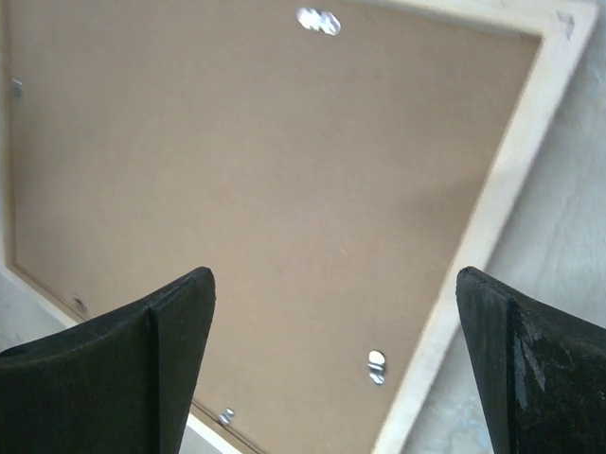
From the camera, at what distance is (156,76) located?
29.7 cm

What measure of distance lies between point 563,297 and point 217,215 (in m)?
0.217

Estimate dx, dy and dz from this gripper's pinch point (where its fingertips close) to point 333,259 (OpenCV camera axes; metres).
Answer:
(0.007, 0.002, 0.098)

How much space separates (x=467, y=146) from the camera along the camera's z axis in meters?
0.192

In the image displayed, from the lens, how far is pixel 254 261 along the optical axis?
282 millimetres

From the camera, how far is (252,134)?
0.859ft

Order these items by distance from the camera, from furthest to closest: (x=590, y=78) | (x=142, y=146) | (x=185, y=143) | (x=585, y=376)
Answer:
(x=142, y=146), (x=185, y=143), (x=590, y=78), (x=585, y=376)

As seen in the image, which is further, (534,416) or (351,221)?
(351,221)

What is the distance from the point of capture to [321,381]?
0.268 metres

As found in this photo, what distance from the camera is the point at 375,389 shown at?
0.246m

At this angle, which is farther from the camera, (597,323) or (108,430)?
(597,323)

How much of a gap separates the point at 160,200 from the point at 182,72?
95 millimetres

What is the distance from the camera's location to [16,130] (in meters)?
0.413

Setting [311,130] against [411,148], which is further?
[311,130]

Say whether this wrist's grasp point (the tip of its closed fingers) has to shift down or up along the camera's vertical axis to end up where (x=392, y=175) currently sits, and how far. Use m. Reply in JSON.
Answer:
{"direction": "up", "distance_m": 0.045}

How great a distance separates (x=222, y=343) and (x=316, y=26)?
226 millimetres

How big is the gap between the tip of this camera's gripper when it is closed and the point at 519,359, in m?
0.070

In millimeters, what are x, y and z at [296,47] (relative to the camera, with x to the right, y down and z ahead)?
(-3, -100, 232)

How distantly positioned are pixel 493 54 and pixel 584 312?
0.125m

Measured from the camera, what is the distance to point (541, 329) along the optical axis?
8.4cm

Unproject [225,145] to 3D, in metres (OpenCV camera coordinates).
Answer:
(-0.050, -0.053, 0.275)

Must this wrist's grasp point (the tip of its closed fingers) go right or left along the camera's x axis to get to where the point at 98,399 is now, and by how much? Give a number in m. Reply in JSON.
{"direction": "left", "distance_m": 0.051}

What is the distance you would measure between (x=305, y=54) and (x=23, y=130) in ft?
1.040

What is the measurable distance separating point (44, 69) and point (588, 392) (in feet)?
1.428

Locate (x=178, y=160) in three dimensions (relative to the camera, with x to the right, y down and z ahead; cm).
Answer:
(-8.8, -4.7, 30.2)

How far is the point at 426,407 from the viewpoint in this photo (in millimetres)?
231

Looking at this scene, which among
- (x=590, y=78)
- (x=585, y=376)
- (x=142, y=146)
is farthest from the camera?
(x=142, y=146)
